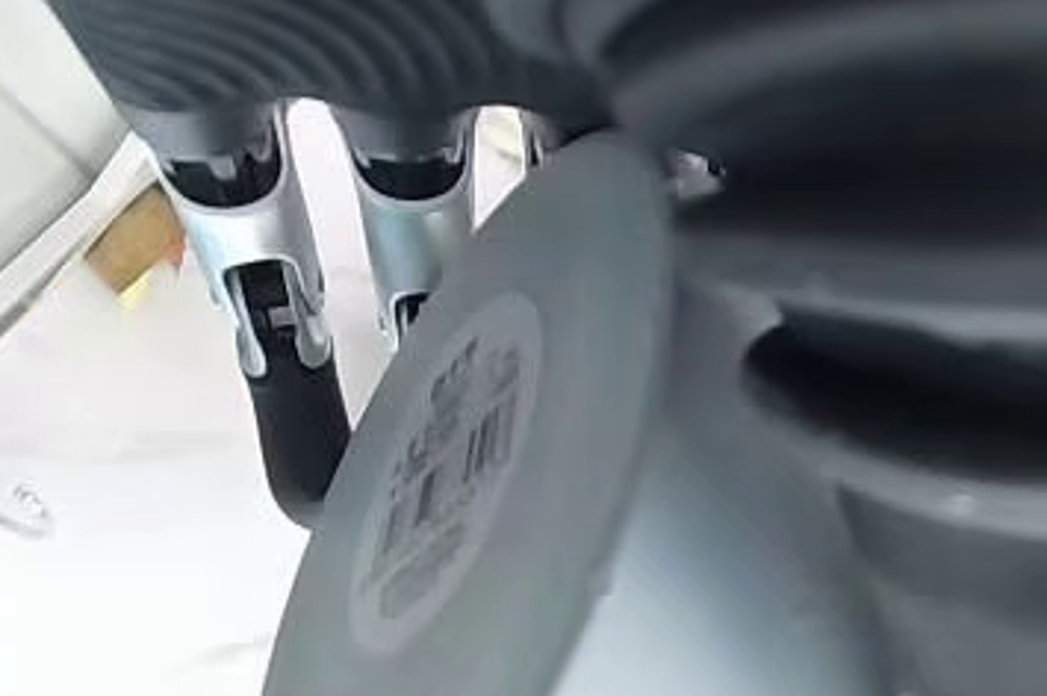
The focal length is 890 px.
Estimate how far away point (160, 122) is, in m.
0.11
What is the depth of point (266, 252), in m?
0.14
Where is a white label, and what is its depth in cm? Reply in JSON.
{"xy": [461, 429], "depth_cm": 10.2}
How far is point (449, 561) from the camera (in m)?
0.09
